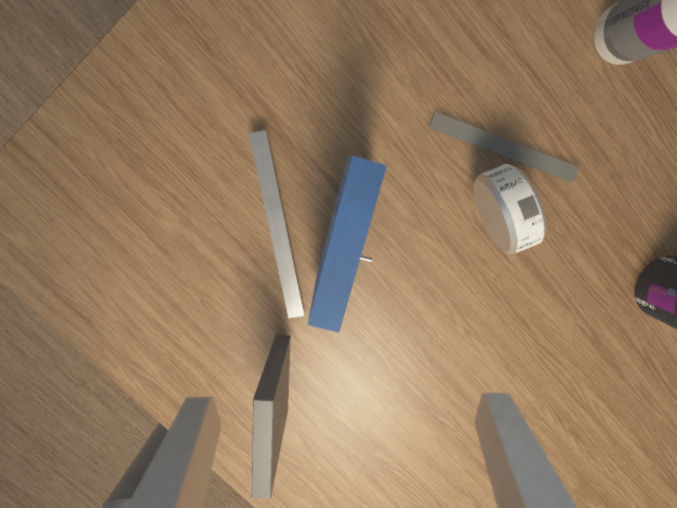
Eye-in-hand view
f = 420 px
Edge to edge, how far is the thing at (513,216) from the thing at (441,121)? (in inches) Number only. 0.8
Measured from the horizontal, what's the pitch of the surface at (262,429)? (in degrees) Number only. 0
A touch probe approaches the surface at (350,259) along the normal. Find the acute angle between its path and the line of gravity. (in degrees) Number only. 0
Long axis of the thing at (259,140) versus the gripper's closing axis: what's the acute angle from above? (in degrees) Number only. 81
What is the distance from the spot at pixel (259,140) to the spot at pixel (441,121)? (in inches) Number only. 7.4
